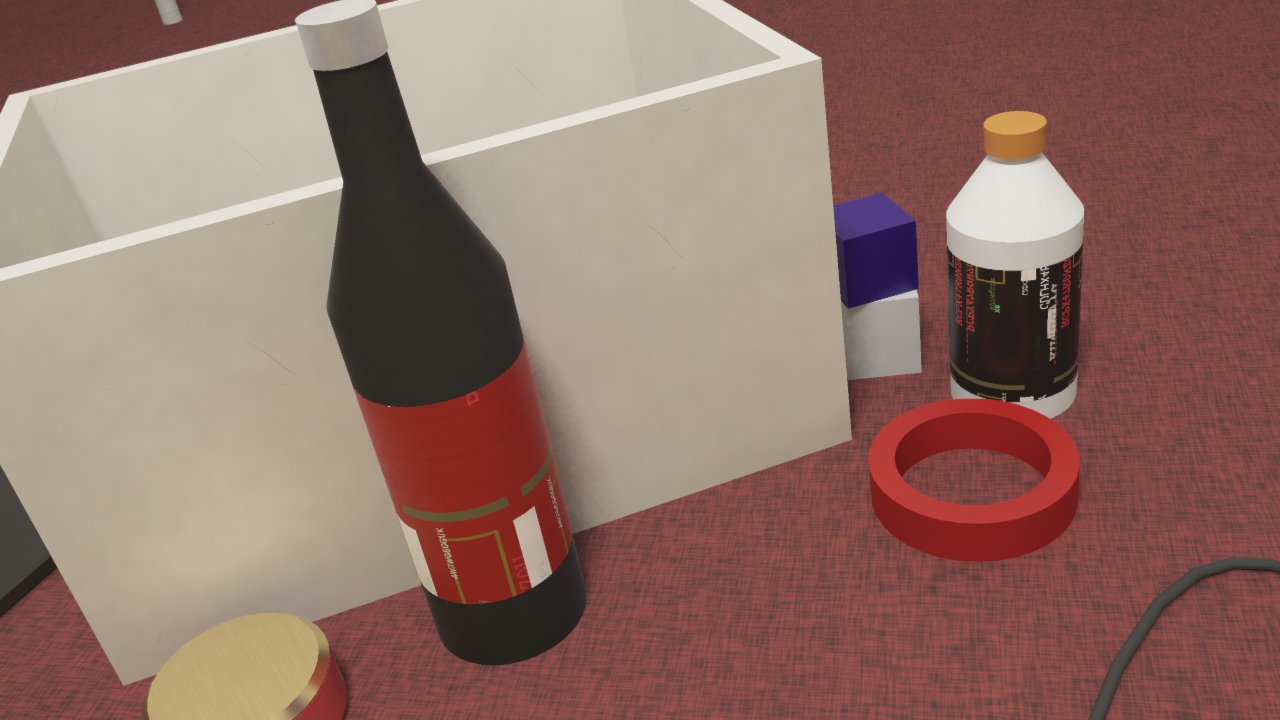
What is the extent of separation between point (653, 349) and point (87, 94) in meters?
0.399

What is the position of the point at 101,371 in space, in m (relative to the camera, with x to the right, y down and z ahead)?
(-0.232, 0.005, 0.514)

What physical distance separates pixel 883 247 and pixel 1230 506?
221mm

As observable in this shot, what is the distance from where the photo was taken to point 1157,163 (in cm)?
89.0

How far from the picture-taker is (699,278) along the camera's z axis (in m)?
0.586

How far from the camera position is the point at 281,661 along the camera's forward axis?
538 mm

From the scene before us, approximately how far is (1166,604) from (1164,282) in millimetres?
292

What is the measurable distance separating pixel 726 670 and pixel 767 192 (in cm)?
22.5

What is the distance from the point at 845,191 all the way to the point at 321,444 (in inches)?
20.22

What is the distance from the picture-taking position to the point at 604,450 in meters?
0.617

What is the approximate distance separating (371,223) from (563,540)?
7.13 inches

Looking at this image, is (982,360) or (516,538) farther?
(982,360)

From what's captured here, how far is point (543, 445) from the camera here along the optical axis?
53.3cm

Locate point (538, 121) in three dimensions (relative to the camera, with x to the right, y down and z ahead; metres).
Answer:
(-0.070, -0.165, 0.824)

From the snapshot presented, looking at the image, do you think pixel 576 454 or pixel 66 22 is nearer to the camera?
pixel 576 454

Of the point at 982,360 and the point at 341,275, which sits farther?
the point at 982,360

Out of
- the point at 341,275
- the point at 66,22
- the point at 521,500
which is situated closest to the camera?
the point at 341,275

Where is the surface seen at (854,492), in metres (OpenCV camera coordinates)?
(0.113, 0.070, 0.628)

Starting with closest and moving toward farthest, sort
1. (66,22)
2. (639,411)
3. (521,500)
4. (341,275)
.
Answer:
(341,275) < (521,500) < (639,411) < (66,22)

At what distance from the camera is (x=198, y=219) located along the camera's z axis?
0.505 m

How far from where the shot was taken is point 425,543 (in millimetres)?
531

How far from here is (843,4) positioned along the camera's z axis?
133.8 cm

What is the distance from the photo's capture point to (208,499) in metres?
0.559
